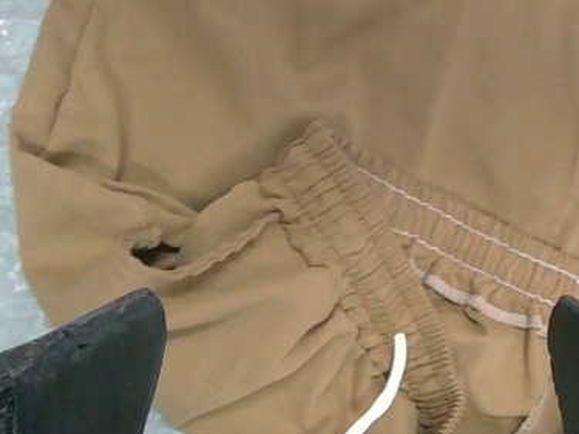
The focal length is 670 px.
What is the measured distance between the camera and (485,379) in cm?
33.6

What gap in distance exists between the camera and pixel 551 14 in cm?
36.5

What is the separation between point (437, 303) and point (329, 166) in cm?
9.8

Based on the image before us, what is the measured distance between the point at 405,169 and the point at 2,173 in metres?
0.186

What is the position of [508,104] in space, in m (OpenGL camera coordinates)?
(0.121, 0.062, -0.355)

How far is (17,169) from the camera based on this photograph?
0.886 ft

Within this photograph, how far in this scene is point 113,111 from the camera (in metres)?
0.293

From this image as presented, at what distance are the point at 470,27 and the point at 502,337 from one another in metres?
0.167

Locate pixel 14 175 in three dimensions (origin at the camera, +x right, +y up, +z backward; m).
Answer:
(-0.105, 0.016, -0.273)

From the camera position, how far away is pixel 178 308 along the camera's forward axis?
266 millimetres

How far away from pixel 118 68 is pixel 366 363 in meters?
0.177

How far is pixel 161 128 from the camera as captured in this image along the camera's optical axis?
12.06 inches

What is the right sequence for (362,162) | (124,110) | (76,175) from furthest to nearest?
(362,162), (124,110), (76,175)

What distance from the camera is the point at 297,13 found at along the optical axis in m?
0.315

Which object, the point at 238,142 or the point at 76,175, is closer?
the point at 76,175

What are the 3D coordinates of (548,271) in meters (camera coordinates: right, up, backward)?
(0.140, -0.029, -0.345)

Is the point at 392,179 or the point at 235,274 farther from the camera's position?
the point at 392,179

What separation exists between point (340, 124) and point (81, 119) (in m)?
0.117

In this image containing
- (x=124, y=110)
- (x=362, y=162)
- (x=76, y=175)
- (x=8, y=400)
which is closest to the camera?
(x=8, y=400)

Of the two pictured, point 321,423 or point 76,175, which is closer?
point 76,175

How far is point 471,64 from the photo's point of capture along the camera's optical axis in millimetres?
353

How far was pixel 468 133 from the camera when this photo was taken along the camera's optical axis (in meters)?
0.352

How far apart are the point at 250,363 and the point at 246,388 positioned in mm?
13
